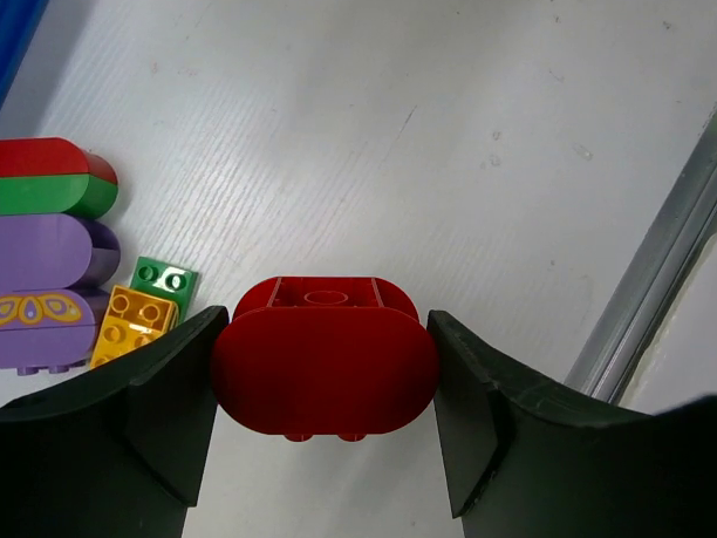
**Question:** Give the depth of the rounded red plastic brick at (323, 348) relative to the camera.
**Answer:** Somewhere near 5 in.

**Question:** Estimate the camera's range to the surface at (62, 366).
**Answer:** Roughly 9 in from the viewpoint.

**Question:** Is the separation between the surface at (115, 277) and the camera under 4 in? Write 1 for yes and 0 for no.
**Answer:** 0

**Question:** Would the surface at (571, 260) be more than 4 in from the camera in this shot? Write 1 for yes and 0 for no.
**Answer:** 1

**Question:** Can you measure the rounded red plastic brick at (323, 348) to the surface at (62, 366)?
**Answer:** That's roughly 7 in.

